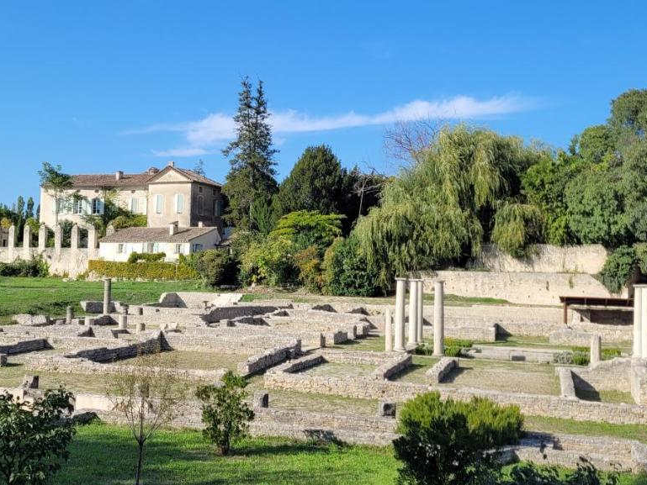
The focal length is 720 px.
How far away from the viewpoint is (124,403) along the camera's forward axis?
924 cm

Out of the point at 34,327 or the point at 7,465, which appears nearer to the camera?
the point at 7,465

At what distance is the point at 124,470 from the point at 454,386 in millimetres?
9107

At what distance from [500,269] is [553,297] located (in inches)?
141

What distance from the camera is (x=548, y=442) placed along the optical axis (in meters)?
11.1

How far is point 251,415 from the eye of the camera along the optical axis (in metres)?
10.5

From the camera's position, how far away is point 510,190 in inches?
1683

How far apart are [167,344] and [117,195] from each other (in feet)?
140

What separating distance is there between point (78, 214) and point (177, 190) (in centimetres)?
1006

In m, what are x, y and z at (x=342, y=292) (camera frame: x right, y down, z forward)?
(1.05, 2.84, 40.92)

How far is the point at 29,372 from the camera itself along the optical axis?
1836 cm

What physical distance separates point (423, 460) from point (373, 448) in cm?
459

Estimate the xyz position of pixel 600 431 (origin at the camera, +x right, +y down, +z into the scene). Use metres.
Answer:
(4.78, 3.29, 13.08)

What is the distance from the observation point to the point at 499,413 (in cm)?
1139

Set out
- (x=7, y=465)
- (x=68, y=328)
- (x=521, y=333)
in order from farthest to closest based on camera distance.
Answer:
(x=521, y=333)
(x=68, y=328)
(x=7, y=465)

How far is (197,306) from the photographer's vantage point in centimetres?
4025

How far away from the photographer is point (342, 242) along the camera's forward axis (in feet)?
138

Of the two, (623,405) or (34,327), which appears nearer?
(623,405)

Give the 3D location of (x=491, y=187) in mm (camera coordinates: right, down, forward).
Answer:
(9243, -3075, 41113)

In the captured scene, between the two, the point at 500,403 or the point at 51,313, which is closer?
the point at 500,403

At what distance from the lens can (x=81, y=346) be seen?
73.7 feet

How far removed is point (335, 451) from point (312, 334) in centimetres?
1437

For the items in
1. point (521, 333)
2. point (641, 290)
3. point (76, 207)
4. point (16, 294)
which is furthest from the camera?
point (76, 207)
